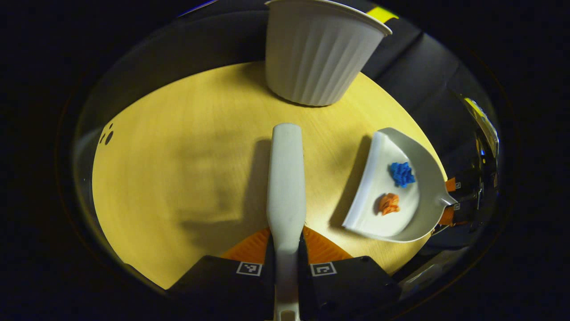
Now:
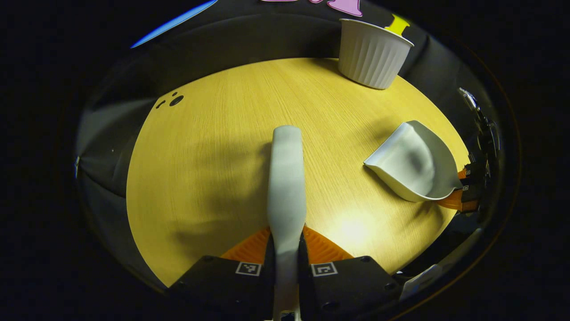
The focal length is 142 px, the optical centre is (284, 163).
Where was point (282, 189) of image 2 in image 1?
moved
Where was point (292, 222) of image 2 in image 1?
moved
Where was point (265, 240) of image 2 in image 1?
on the gripper
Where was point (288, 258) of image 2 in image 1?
on the gripper
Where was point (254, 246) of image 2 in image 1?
on the gripper
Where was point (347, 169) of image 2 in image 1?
hidden
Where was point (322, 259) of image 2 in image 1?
on the gripper
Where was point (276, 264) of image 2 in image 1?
on the gripper
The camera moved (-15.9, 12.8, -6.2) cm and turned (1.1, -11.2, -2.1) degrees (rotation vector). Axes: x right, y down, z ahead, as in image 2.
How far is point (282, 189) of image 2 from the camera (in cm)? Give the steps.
In image 1: it moved, so can't triangulate
Depth ≈ 12.1 cm
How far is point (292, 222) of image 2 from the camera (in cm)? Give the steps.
In image 1: it moved, so can't triangulate
Depth ≈ 10.8 cm
